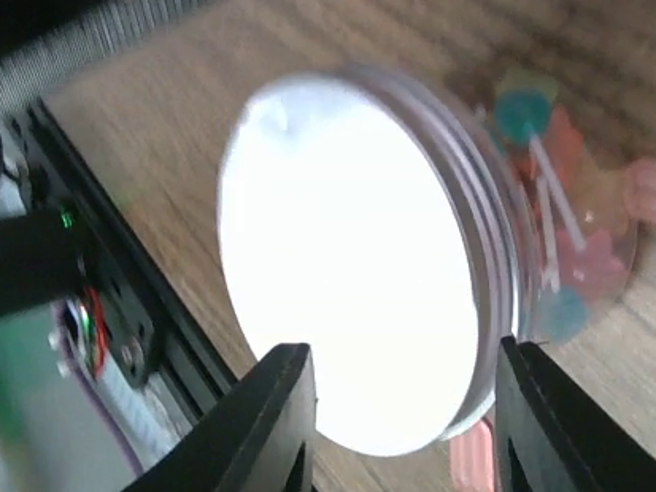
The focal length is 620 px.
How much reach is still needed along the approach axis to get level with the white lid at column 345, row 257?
About 34 millimeters
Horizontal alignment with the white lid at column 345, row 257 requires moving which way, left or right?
Left
